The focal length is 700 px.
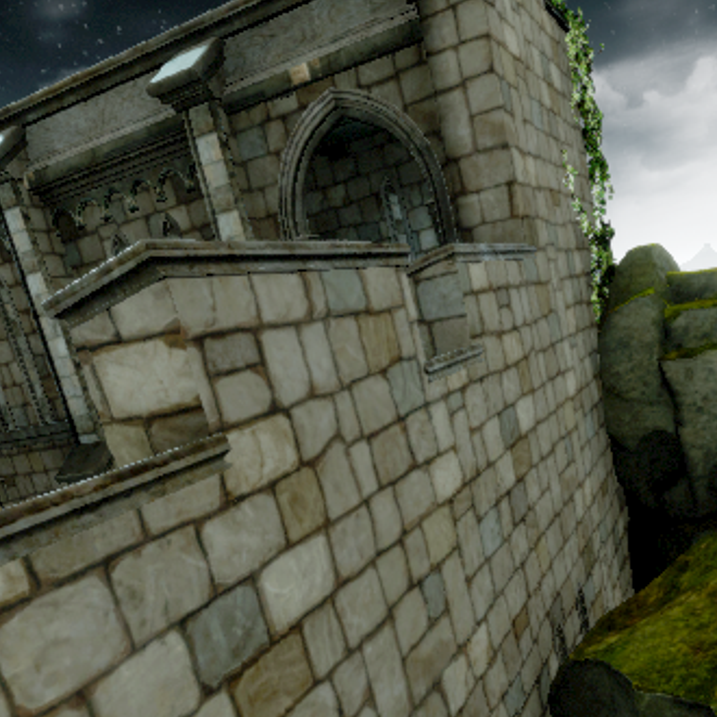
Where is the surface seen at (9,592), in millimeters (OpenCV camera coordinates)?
(-1077, 752, 2324)

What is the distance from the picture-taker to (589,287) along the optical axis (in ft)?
33.0

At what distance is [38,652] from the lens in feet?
7.67

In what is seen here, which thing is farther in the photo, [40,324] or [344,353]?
[40,324]

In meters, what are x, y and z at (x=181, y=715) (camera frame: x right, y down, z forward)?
(-0.69, 1.42, 2.73)

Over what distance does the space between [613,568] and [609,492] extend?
42.7 inches

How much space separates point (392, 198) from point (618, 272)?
13.6 feet

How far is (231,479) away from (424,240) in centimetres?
938

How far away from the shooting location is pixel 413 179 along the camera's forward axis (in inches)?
475

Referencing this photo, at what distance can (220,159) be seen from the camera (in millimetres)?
9628

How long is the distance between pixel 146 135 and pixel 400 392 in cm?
701

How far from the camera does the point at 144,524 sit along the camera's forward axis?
2.79 m

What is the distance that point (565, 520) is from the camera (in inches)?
292

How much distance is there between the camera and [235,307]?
349cm

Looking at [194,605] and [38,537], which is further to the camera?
[194,605]

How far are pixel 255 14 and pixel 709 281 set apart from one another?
22.0 ft

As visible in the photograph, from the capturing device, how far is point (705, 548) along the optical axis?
20.1ft

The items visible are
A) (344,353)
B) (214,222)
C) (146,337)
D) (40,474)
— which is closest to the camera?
(146,337)

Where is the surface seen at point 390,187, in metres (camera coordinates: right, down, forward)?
(0.63, -2.78, 12.37)

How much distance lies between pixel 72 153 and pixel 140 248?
877cm

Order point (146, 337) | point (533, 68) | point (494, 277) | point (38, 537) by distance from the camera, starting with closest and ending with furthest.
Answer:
point (38, 537) < point (146, 337) < point (494, 277) < point (533, 68)

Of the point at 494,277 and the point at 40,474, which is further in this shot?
the point at 40,474

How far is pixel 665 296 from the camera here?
969 centimetres
